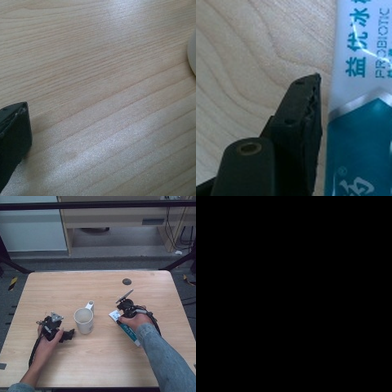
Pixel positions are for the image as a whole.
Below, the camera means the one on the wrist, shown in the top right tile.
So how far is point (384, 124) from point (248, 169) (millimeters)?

59

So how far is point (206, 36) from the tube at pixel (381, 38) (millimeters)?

81

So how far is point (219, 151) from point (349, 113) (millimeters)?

66

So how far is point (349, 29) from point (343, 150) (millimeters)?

47

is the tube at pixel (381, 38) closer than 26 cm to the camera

yes

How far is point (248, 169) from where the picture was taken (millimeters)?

64

